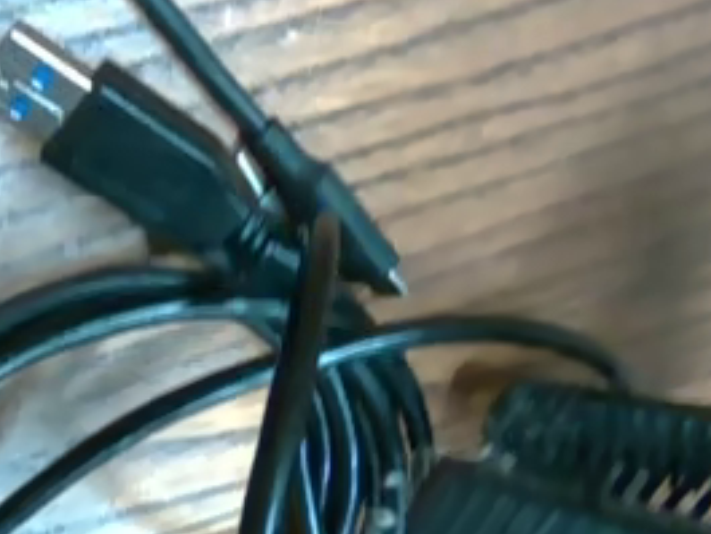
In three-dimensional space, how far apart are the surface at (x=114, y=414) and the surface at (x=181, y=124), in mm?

About 53 mm.

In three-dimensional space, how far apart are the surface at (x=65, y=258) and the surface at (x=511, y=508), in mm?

About 82 mm.

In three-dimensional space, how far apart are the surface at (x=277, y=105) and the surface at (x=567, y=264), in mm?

About 79 mm.

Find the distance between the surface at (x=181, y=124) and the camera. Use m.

Approximately 0.137 m.

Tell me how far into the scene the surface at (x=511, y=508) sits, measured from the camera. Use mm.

The surface at (x=511, y=508) sits about 136 mm away.

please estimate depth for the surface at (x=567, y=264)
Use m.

0.199 m from the camera.

